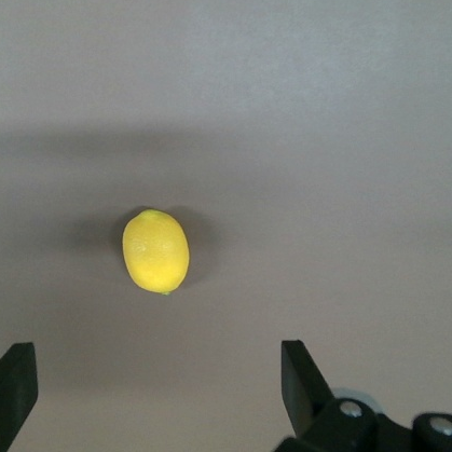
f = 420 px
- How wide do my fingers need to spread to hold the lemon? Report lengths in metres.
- Measured across, the lemon comes to 0.061 metres.
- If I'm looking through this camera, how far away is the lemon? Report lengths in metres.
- Relative to the camera, the lemon sits at a depth of 0.369 metres.
